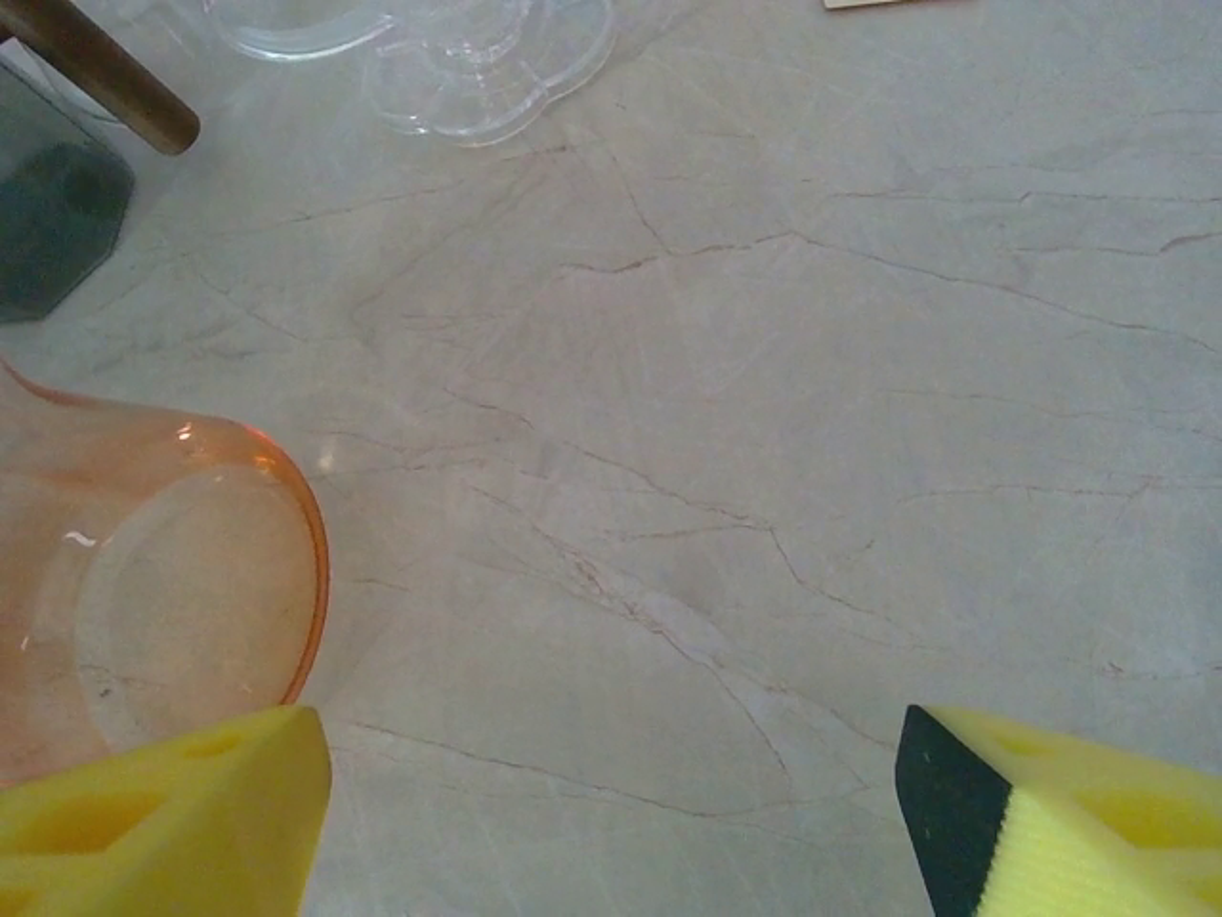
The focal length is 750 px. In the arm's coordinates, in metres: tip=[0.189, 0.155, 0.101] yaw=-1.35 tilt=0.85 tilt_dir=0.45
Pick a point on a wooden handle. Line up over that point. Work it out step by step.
Wooden handle: at (142, 94)
Spot straight below the gripper: (712, 746)
Offset right in the picture ≈ -0.177 m
Offset up in the picture ≈ 0.209 m
Picture right, in the arm's axes = (cos(yaw), sin(yaw)) = (cos(-1.35), sin(-1.35)) = (0.219, -0.976)
Picture up, in the arm's axes = (-sin(yaw), cos(yaw)) = (0.976, 0.219)
Move = offset right × picture right + offset up × picture up = -0.177 × (0.219, -0.976) + 0.209 × (0.976, 0.219) = (0.165, 0.219) m
Goal = tip + move = (0.189, 0.155) + (0.165, 0.219) = (0.354, 0.374) m
Distance to move = √(0.165² + 0.219²) = 0.274 m
Lined up to begin with (within 0.02 m)? 0.274 ≥ 0.02, so no
